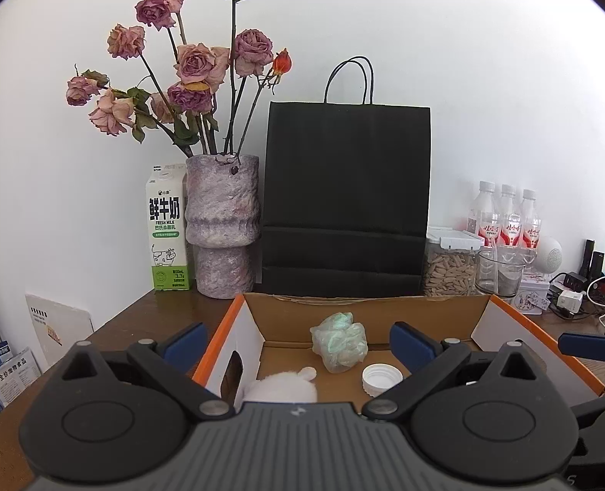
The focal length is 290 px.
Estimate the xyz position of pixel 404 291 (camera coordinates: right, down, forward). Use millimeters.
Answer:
(166, 74, 439)

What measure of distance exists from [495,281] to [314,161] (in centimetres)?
35.1

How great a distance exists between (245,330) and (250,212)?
0.222 meters

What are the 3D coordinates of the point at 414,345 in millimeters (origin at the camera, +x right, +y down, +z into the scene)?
(48, 43, 112)

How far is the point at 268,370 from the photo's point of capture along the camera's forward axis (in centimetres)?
29.2

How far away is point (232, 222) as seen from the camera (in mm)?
443

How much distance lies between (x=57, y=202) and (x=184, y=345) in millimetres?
832

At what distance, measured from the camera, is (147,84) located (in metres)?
0.504

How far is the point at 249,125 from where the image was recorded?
1.682 feet

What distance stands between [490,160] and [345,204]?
35.0cm

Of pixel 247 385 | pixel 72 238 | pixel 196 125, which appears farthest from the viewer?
pixel 72 238

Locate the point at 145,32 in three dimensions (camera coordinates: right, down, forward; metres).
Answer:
(-0.376, -0.521, 0.471)

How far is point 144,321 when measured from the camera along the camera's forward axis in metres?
0.379

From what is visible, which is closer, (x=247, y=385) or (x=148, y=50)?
(x=247, y=385)

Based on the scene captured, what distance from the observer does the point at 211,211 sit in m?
0.428

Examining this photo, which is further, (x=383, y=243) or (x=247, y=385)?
(x=383, y=243)

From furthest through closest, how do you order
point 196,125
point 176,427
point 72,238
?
point 72,238 → point 196,125 → point 176,427

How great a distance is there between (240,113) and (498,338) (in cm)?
56.5

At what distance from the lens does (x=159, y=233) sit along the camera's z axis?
1.559ft

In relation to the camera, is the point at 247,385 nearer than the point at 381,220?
Yes

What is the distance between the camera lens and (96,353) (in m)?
0.072

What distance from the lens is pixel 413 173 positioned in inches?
15.68

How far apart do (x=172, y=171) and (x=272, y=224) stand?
21.7cm
